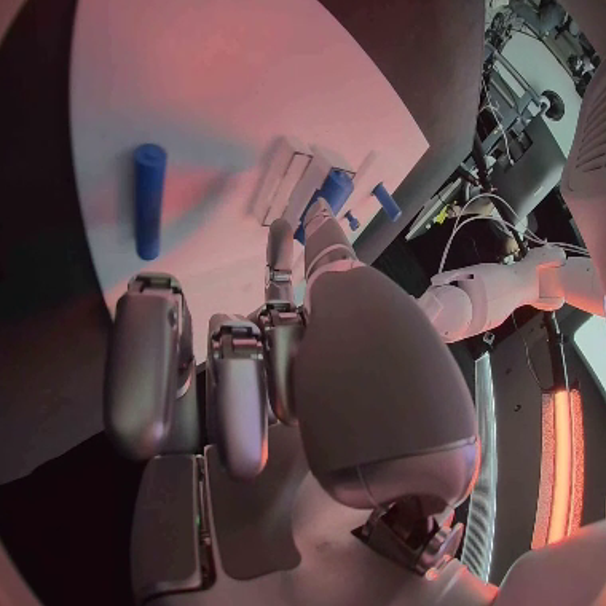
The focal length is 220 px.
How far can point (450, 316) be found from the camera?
32.7 centimetres

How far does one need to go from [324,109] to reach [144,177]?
10.9cm

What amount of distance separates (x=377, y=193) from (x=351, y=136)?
0.103m

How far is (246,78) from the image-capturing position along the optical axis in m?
0.076

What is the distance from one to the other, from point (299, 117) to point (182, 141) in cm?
6.9

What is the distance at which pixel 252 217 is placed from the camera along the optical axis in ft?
0.523

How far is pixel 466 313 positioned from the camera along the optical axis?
322 mm

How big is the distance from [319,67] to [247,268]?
0.515 ft

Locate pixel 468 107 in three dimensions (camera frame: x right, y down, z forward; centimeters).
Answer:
(27.4, -26.0, 23.3)

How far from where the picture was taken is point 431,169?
1.228ft

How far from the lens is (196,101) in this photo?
2.77 inches

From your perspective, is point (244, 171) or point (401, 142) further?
point (401, 142)

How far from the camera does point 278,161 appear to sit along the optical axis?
12.5 cm

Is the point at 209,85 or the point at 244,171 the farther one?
the point at 244,171

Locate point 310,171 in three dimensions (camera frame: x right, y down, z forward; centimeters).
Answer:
(0.4, -7.2, 13.7)

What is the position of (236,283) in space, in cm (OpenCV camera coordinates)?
(-6.9, -1.6, 21.9)

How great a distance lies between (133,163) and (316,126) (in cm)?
11.1

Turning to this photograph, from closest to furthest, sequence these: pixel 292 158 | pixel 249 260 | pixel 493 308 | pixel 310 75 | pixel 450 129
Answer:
pixel 310 75
pixel 292 158
pixel 249 260
pixel 450 129
pixel 493 308

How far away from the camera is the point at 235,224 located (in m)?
0.151

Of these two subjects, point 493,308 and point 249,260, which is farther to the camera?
point 493,308

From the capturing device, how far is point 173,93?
0.061 metres

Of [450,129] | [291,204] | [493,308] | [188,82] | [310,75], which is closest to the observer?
[188,82]

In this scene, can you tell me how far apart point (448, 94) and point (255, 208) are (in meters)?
0.266
